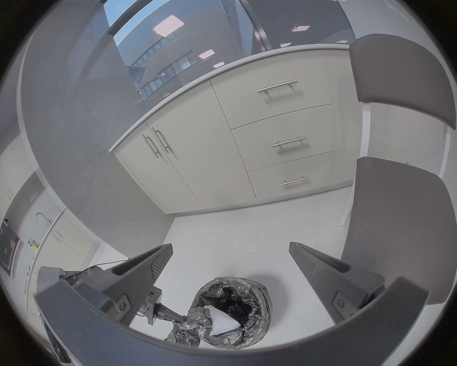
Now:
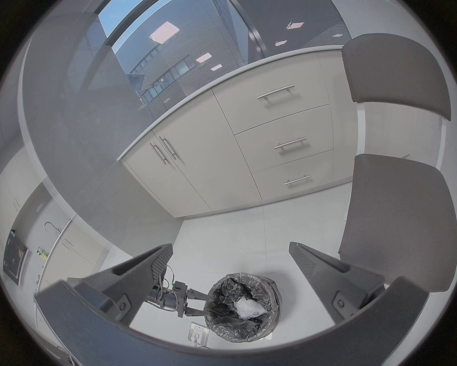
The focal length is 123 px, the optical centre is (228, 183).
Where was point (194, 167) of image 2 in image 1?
[187, 162]
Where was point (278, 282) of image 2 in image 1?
[269, 287]
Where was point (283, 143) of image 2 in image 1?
[282, 141]
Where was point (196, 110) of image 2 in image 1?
[191, 101]
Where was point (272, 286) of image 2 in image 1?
[263, 292]
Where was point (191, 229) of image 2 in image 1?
[182, 227]
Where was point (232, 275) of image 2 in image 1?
[221, 279]
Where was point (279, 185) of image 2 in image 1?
[275, 185]
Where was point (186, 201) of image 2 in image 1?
[178, 198]
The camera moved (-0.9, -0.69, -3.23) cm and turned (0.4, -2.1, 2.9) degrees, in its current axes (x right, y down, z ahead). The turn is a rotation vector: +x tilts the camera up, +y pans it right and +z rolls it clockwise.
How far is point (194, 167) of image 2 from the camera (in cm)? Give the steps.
In image 1: (187, 162)
Lens distortion: small
With the camera's turn undone = (187, 162) rotated by (-0.4, 2.1, -2.9) degrees = (191, 165)
Disparity in x = 191 - 194 = -3 px, too small to triangulate
Estimated depth: about 67.3 cm
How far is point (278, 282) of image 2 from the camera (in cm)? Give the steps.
In image 1: (269, 287)
Lens distortion: too large to triangulate
Estimated depth: about 46.7 cm
